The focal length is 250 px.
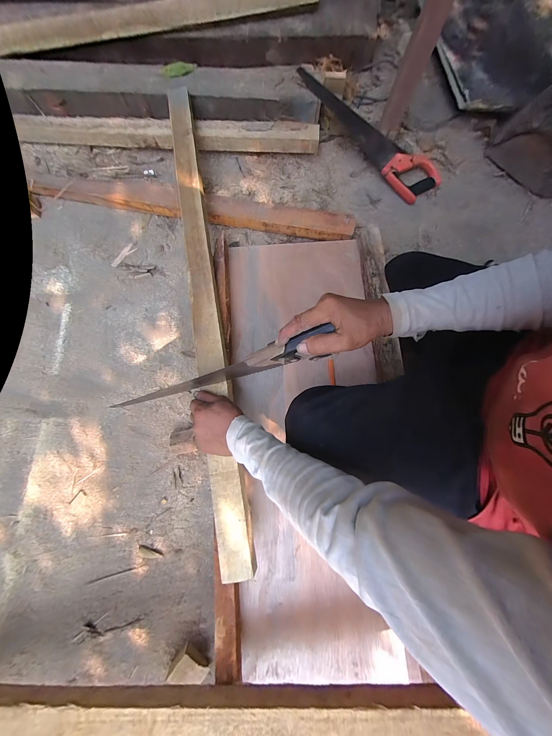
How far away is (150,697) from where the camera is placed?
1.340 ft

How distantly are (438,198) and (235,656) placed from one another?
3.894 ft

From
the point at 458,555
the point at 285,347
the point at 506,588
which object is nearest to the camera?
the point at 506,588

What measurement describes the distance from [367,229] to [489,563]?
2.090ft

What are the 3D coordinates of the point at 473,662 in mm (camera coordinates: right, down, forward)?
(101, 151, 128)

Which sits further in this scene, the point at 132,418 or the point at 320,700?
the point at 132,418

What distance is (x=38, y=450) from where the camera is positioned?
0.600 meters

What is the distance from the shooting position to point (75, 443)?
1.998ft

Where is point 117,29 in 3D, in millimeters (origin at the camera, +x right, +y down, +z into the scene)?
(-450, -960, 711)

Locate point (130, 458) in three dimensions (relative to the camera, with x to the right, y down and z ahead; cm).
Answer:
(-34.9, 21.8, 60.1)

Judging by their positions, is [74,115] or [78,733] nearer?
[78,733]

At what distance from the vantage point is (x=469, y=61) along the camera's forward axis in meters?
0.782

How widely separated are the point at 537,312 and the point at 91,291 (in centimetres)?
90.1

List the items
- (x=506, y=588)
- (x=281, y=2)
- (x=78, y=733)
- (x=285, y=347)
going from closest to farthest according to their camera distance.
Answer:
(x=506, y=588) < (x=285, y=347) < (x=78, y=733) < (x=281, y=2)

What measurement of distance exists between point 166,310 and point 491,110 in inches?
44.53

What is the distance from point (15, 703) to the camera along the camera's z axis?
411mm

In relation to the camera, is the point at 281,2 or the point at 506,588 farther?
the point at 281,2

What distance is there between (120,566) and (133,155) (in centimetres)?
109.2

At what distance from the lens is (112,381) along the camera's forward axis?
638 mm

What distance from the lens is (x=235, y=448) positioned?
0.407 meters

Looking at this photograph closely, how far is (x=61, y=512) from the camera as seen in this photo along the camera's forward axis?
1.891 ft

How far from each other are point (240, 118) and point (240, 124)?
59 mm

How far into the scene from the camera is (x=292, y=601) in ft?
1.622
